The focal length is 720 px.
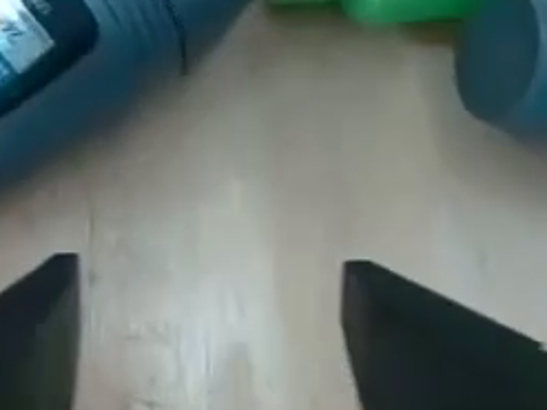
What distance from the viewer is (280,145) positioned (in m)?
0.18

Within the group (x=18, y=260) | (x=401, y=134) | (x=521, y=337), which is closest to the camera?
(x=521, y=337)

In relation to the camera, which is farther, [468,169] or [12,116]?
[468,169]

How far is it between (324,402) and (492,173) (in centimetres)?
7.0

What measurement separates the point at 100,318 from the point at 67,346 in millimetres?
68

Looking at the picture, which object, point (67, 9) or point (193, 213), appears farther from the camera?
point (193, 213)

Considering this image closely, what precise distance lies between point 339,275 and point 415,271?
0.060 feet

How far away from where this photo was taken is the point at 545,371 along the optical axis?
7.7 cm

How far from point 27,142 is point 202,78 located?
2.12 inches

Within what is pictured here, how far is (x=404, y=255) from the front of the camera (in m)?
0.18

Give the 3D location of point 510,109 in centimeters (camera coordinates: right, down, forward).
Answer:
(5.0, -2.1, 16.5)

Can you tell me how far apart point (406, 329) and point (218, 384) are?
0.08m

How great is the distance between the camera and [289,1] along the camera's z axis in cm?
17.5

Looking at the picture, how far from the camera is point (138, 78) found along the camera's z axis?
14.2 cm

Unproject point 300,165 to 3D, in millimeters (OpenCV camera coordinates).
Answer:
(6, -10, 177)

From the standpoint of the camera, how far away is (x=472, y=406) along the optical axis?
0.08 metres

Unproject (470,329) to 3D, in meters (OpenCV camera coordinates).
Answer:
(0.021, 0.014, 0.086)

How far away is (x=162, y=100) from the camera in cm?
17.3

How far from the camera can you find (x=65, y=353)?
9.0 centimetres

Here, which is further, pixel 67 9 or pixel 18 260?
pixel 18 260

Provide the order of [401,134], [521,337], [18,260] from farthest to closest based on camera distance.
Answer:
[401,134]
[18,260]
[521,337]

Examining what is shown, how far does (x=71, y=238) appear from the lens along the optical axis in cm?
16.0

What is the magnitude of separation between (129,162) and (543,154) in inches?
4.07
